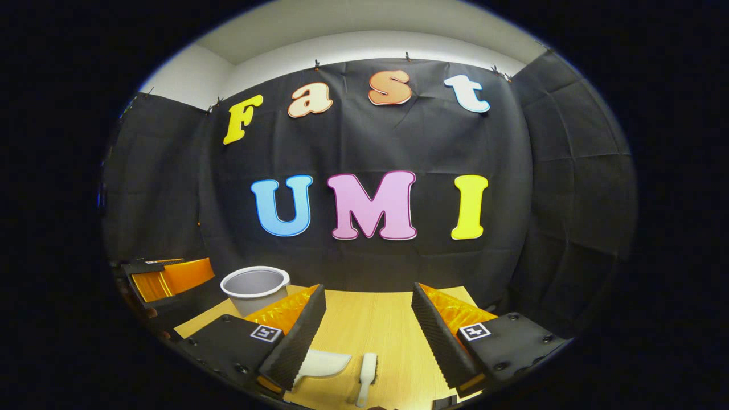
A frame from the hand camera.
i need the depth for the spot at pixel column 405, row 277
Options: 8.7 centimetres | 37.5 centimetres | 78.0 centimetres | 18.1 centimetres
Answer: 78.0 centimetres
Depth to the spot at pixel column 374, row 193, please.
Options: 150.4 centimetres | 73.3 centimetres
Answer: 73.3 centimetres
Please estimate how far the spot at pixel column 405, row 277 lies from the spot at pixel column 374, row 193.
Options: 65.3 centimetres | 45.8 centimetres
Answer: 45.8 centimetres
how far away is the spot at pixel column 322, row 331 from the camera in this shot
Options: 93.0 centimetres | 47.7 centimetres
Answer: 47.7 centimetres
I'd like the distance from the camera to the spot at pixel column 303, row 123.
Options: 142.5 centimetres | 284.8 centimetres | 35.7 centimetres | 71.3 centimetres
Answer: 71.3 centimetres
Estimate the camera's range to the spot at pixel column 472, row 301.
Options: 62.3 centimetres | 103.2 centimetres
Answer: 62.3 centimetres
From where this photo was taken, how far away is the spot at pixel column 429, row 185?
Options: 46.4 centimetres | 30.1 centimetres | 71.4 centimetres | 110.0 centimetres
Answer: 71.4 centimetres
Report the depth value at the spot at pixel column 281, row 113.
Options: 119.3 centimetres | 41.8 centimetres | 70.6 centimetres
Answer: 70.6 centimetres
